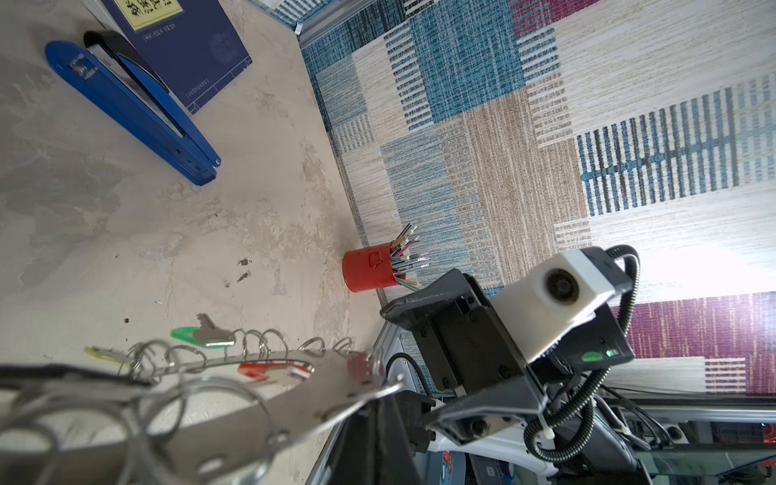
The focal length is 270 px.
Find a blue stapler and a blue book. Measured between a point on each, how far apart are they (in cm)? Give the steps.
Blue stapler: at (106, 69), depth: about 24.8 cm
Blue book: at (182, 34), depth: about 34.8 cm
Offset across the image: about 9.9 cm
Depth offset = 34.8 - 24.8 = 10.0 cm
Distance = sqrt(offset across the image^2 + depth offset^2) = sqrt(9.9^2 + 10.0^2) = 14.1 cm
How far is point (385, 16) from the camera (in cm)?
61.5
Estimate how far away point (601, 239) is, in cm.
57.5
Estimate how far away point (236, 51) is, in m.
0.43
